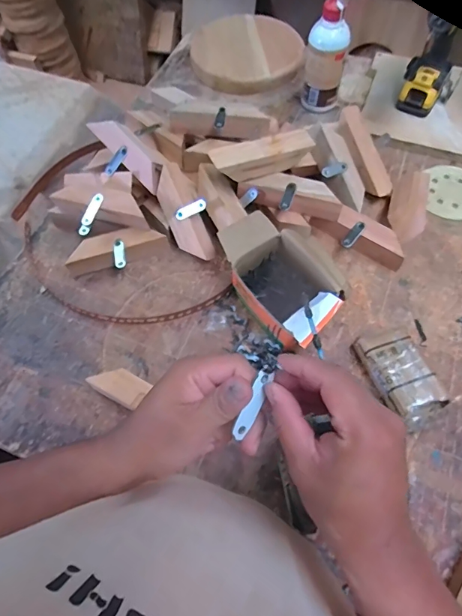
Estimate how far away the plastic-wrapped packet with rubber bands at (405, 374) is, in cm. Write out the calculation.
Endpoints: (362, 335), (421, 427)
Actual size ≈ 14.5 cm
Size in pixels = sqrt((421 - 362)^2 + (427 - 335)^2) = 109 px
Focal length ≈ 430 px
Distance = focal length * actual size / size in pixels = 430 * 14.5 / 109 = 57.2 cm
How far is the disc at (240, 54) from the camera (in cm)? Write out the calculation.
Endpoints: (189, 54), (304, 54)
Actual size ≈ 24.4 cm
Size in pixels = 304 - 189 = 115 px
Distance = focal length * actual size / size in pixels = 430 * 24.4 / 115 = 91.2 cm
